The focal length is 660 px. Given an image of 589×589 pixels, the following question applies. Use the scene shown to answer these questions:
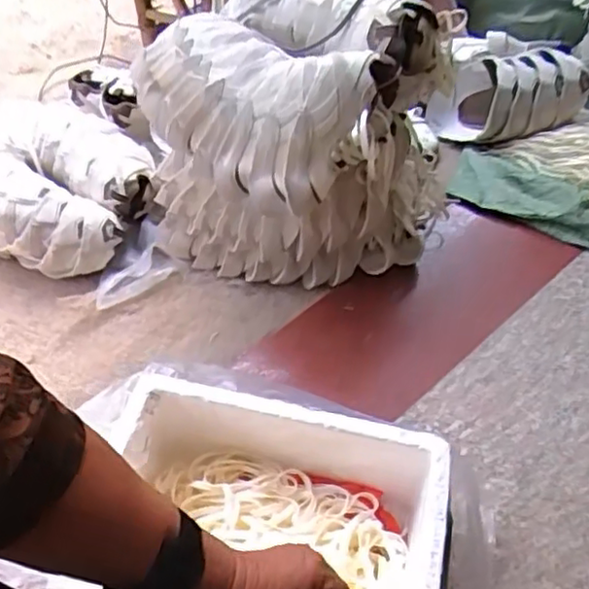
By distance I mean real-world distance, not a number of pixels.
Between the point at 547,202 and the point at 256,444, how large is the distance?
0.66m

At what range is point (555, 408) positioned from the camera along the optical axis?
885mm

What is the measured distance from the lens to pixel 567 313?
0.98 metres

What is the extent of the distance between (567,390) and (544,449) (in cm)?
9.8

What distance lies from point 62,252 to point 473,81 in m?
0.80

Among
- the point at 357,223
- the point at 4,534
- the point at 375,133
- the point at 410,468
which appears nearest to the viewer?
the point at 4,534

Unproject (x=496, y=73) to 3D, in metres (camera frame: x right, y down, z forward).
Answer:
(0.366, -0.403, 1.249)

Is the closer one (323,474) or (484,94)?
(323,474)

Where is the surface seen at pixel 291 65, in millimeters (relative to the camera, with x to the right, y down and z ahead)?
(-6, -295, 862)

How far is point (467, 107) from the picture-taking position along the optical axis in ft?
4.20

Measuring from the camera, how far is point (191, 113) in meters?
0.90

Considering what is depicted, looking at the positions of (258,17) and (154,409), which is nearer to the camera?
(154,409)

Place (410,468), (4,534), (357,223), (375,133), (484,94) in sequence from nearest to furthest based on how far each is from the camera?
1. (4,534)
2. (410,468)
3. (375,133)
4. (357,223)
5. (484,94)

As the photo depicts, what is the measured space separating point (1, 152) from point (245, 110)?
0.58 m

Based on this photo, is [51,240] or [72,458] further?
[51,240]

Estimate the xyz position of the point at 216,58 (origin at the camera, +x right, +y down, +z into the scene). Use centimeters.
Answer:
(-10.7, -31.9, 89.9)

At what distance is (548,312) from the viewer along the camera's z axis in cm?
97.8

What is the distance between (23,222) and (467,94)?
838 millimetres

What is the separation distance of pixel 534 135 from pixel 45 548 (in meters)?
1.09

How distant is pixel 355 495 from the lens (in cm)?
73.8

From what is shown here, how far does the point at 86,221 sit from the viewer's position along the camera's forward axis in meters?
1.06

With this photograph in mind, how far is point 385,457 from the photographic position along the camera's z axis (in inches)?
27.42

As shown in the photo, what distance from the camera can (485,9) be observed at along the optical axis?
145.3cm
